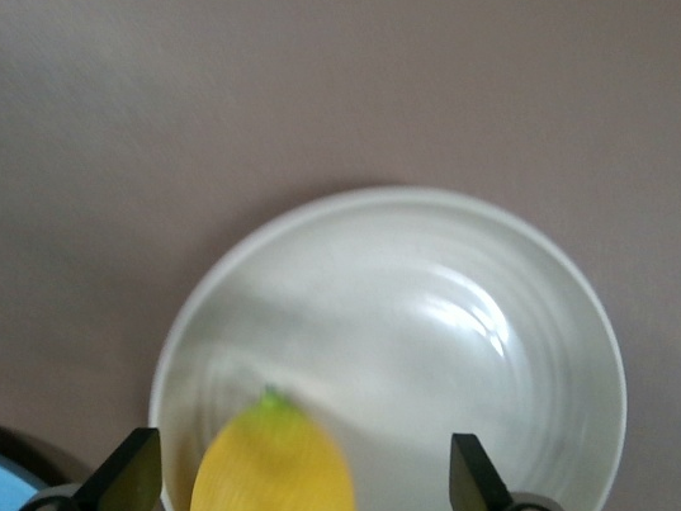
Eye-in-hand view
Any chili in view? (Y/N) N.
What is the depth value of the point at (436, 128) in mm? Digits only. 211
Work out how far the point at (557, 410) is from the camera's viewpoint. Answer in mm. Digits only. 214
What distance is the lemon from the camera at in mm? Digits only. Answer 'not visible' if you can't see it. 168
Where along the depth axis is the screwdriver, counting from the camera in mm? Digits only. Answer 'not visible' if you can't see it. not visible
